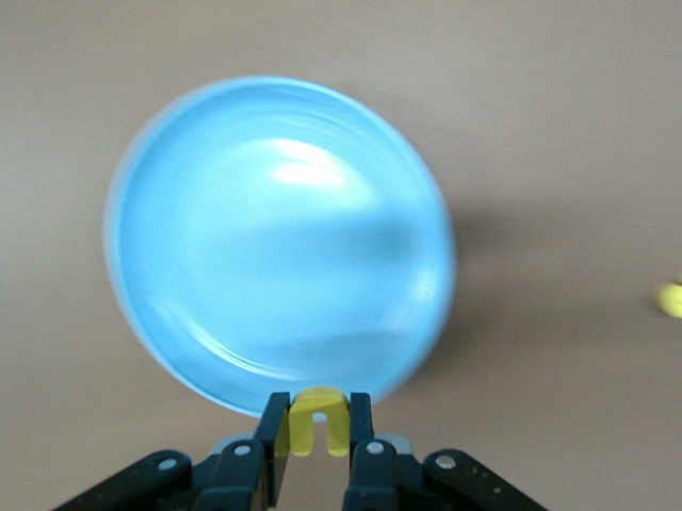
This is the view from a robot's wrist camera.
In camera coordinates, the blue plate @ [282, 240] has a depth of 24.4 cm.
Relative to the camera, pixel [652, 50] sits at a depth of 20.6 cm.
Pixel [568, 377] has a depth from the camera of 24.8 cm.
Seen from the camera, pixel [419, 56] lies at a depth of 22.0 cm.
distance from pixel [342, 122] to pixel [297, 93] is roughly 2.7 cm
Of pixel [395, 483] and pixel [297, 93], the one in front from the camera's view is pixel [395, 483].
